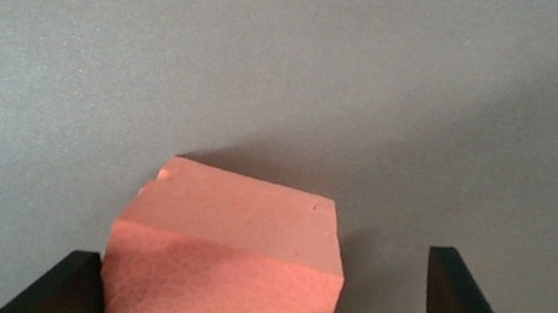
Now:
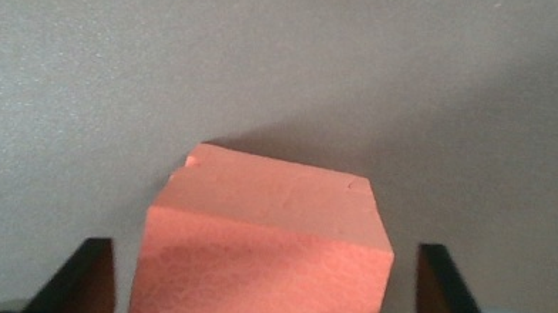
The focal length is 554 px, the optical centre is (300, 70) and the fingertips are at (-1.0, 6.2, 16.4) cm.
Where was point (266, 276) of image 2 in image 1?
[221, 292]
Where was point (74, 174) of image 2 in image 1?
[51, 183]
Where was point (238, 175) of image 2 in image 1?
[206, 191]
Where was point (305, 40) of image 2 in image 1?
[281, 66]
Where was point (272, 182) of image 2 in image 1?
[238, 200]
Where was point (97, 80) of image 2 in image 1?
[78, 94]
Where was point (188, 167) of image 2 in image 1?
[159, 180]
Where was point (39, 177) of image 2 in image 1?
[16, 185]
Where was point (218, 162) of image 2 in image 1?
[189, 177]
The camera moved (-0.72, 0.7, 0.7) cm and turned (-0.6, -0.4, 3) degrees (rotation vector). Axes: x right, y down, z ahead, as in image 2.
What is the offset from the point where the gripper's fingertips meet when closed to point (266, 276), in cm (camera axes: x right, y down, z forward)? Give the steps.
In image 1: (221, 292)
Lens distortion: small
With the camera's turn undone = (221, 292) rotated by (0.6, 0.4, -3) degrees = (237, 289)
Parallax in x = 237 - 266 = -29 px
Pixels from centre = 237 - 300 = -63 px
Depth = (focal length × move right - pixels from centre × move ahead) / parallax = (554 × (-0.72) - (-63) × 0.7) / (-29) = (-398.88 - (-44.1)) / (-29) = -354.78 / (-29) = 12.2 cm
Right of the camera = (x - centre x) × depth / focal length = (266 - 300) × 12.2 / 554 = -0.7 cm
Down from the camera = (y - centre y) × depth / focal length = (276 - 70) × 12.2 / 554 = 4.5 cm
From the fingertips = (right, down, depth) - fingertips = (-0.7, 4.5, 12.2) - (-1.0, 6.2, 16.4) = (0.3, -1.7, -4.2) cm
Between the fingers? no
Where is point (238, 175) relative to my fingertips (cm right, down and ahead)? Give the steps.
In image 1: (206, 191)
Lens distortion: small
With the camera's turn undone = (206, 191) rotated by (0.6, 0.4, -3) degrees = (216, 189)
Parallax in x = 216 - 238 = -22 px
Pixels from centre = 216 - 300 = -84 px
Depth = (focal length × move right - pixels from centre × move ahead) / parallax = (554 × (-0.72) - (-84) × 0.7) / (-22) = (-398.88 - (-58.8)) / (-22) = -340.08 / (-22) = 15.5 cm
Right of the camera = (x - centre x) × depth / focal length = (238 - 300) × 15.5 / 554 = -1.7 cm
Down from the camera = (y - centre y) × depth / focal length = (175 - 70) × 15.5 / 554 = 2.9 cm
From the fingertips = (right, down, depth) - fingertips = (-1.7, 2.9, 15.5) - (-1.0, 6.2, 16.4) = (-0.7, -3.3, -0.9) cm
Between the fingers? no
